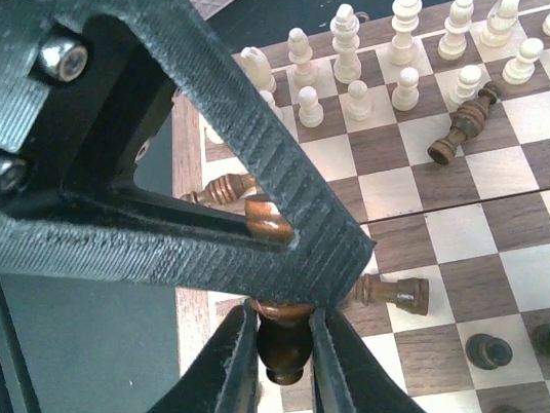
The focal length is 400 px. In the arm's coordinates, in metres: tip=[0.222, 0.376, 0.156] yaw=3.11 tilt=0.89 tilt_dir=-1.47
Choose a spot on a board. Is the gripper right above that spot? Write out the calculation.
Board: at (540, 145)
Going straight down, the gripper lands at: (284, 325)
Offset right in the image ≈ 0.126 m
Offset up in the image ≈ 0.102 m
Image right, in the arm's axes = (cos(yaw), sin(yaw)) = (cos(3.11), sin(3.11)) = (-1.000, 0.032)
Image up, in the arm's axes = (-sin(yaw), cos(yaw)) = (-0.032, -1.000)
Move = offset right * image right + offset up * image up = 0.126 * (-1.000, 0.032) + 0.102 * (-0.032, -1.000) = (-0.129, -0.098) m
Target = tip + move = (0.222, 0.376) + (-0.129, -0.098) = (0.093, 0.278) m
Distance to move = sqrt((-0.129)^2 + (-0.098)^2) = 0.162 m
Lined up (within 0.02 m)? 0.162 >= 0.02, so no
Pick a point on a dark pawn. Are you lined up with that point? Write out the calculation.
Dark pawn: at (487, 352)
Going straight down, the gripper lands at: (284, 325)
Offset right in the image ≈ 0.071 m
Offset up in the image ≈ -0.005 m
Image right, in the arm's axes = (cos(yaw), sin(yaw)) = (cos(3.11), sin(3.11)) = (-1.000, 0.032)
Image up, in the arm's axes = (-sin(yaw), cos(yaw)) = (-0.032, -1.000)
Move = offset right * image right + offset up * image up = 0.071 * (-1.000, 0.032) + (-0.005) * (-0.032, -1.000) = (-0.071, 0.007) m
Target = tip + move = (0.222, 0.376) + (-0.071, 0.007) = (0.151, 0.383) m
Distance to move = sqrt((-0.071)^2 + 0.007^2) = 0.071 m
Lined up (within 0.02 m)? 0.071 >= 0.02, so no
